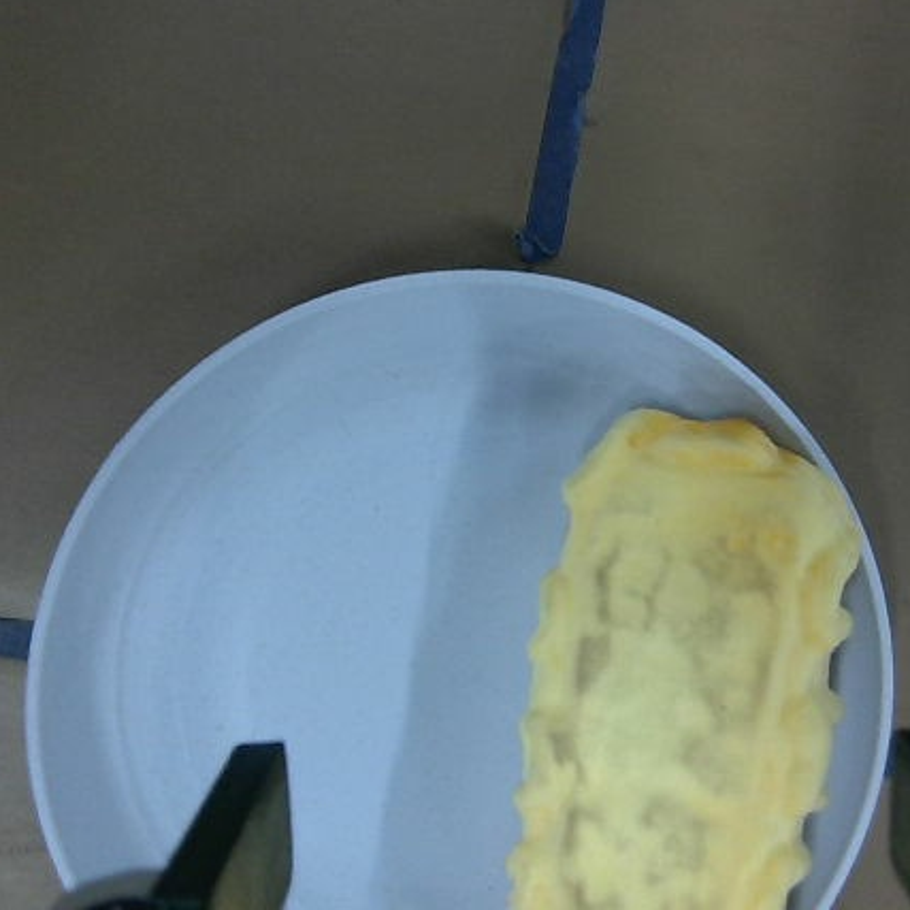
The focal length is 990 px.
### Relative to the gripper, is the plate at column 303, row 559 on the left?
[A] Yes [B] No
[A]

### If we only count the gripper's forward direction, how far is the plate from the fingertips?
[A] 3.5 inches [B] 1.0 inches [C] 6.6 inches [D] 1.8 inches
[A]

